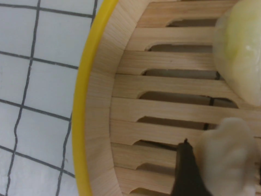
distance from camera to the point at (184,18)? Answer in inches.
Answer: 5.2 inches
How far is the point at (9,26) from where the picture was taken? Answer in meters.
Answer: 0.218 meters
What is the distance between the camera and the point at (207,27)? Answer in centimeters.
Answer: 12.8 centimeters
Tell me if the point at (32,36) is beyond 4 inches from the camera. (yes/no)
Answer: Yes
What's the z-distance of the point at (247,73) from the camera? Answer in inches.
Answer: 4.4 inches
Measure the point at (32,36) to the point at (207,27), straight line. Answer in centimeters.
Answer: 14.7 centimeters
